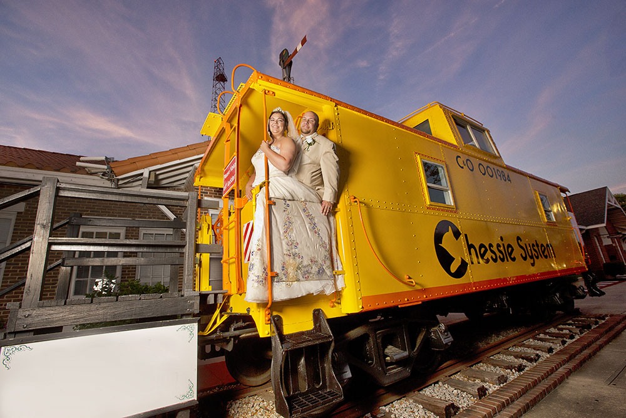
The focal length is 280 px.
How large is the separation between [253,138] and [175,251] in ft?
5.32

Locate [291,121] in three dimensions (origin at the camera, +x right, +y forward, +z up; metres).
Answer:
(-0.21, 2.76, 0.86)

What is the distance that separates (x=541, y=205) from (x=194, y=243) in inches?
260

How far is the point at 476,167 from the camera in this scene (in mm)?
4531

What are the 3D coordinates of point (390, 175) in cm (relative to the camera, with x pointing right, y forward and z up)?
(88, 317, 38)

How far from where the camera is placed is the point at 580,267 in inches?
237

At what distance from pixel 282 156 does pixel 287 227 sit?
2.04 ft

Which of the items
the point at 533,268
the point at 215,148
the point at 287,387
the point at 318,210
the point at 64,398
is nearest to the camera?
the point at 64,398

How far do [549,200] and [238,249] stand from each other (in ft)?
23.1

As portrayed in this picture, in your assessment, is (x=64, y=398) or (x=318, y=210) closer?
(x=64, y=398)

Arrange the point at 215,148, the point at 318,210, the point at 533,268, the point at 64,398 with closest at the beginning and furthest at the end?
the point at 64,398, the point at 318,210, the point at 215,148, the point at 533,268

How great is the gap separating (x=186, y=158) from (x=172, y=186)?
125 centimetres

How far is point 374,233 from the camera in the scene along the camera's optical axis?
8.95 ft

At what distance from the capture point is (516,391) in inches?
111

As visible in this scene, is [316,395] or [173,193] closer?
[316,395]

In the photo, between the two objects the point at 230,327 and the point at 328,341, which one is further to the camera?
the point at 230,327

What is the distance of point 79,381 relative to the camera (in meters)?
1.67

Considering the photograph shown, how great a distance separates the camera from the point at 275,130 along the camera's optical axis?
8.86 ft

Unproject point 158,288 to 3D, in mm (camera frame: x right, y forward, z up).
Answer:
(-3029, 5480, -1554)

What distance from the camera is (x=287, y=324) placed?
2279 mm

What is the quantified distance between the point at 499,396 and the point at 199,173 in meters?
4.36

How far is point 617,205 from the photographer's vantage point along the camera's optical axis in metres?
20.1

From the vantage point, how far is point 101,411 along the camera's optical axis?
1.67m
